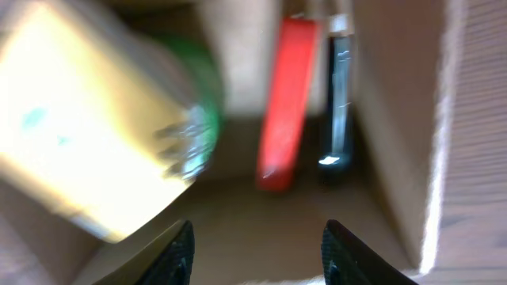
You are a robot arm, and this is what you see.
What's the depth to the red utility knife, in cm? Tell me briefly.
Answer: 15.1 centimeters or so.
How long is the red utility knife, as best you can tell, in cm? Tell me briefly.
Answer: Best guess, 10.7 centimeters.
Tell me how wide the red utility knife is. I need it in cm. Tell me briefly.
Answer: I'd estimate 2.1 centimeters.
